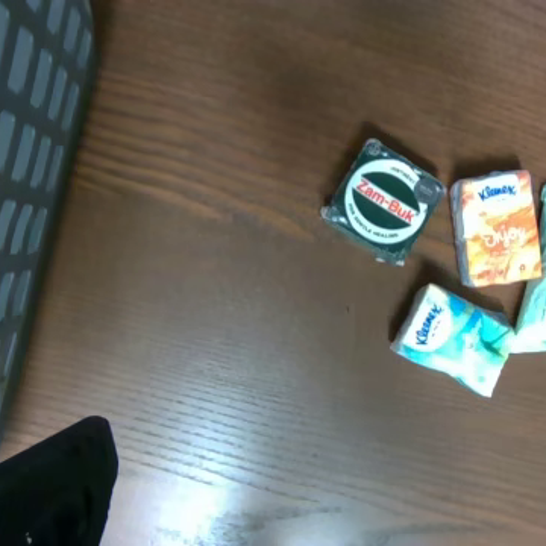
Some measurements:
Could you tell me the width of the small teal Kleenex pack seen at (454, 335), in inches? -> 1.9 inches
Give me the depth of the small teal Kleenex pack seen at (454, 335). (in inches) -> 12.7 inches
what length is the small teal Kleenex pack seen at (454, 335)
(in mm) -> 73 millimetres
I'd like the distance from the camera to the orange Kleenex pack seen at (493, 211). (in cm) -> 32.8 centimetres
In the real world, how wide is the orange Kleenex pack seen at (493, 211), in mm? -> 54 millimetres
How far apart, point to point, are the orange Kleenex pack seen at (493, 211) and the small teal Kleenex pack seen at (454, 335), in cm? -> 8.7 centimetres
